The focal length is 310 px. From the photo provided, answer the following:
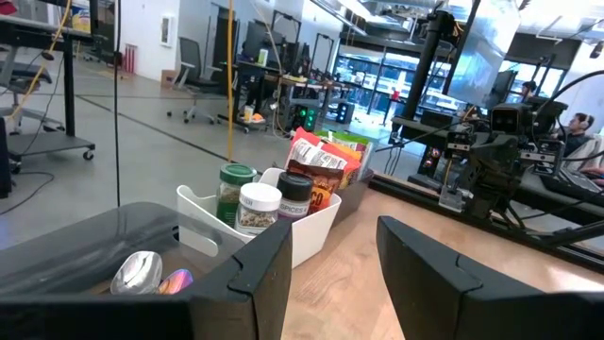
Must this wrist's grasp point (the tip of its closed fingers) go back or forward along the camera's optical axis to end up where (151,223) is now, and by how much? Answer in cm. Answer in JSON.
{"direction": "forward", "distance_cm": 20.4}

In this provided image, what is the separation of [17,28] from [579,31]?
6057 millimetres

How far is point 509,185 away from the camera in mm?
643

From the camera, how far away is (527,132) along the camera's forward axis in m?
0.524

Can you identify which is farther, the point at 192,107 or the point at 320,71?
the point at 320,71

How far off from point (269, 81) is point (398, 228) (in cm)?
493.7

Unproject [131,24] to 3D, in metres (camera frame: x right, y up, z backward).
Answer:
(-3.315, 2.860, -5.808)

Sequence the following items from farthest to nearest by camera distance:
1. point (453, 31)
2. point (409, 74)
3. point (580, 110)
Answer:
point (409, 74)
point (580, 110)
point (453, 31)

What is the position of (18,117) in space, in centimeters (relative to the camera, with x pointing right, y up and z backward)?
(-251.3, 48.8, -266.0)

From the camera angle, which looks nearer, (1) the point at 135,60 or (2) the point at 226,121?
(2) the point at 226,121

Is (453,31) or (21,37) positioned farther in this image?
(21,37)

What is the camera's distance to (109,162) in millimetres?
2603

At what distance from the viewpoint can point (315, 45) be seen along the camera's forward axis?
17.696 feet

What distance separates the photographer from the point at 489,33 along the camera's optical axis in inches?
42.99

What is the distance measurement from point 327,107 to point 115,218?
17.931 ft

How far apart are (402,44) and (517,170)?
16.989 feet

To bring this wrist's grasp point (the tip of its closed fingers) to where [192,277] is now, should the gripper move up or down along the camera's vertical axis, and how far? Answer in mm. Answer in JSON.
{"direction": "down", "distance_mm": 84}

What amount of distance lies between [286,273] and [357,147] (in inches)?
20.64

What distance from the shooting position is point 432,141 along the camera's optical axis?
3.583 feet

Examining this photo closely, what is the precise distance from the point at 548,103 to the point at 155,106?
5227 millimetres

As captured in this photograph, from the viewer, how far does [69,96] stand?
2500mm

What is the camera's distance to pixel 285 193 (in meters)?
0.366

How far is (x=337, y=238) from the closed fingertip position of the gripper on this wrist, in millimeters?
399

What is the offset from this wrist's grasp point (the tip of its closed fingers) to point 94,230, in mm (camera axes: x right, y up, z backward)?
(-198, -33, -162)

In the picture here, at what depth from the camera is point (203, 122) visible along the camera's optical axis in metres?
4.523

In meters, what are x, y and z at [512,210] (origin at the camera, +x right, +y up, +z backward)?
(0.476, -0.084, -0.691)

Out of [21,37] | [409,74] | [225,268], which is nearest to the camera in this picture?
[225,268]
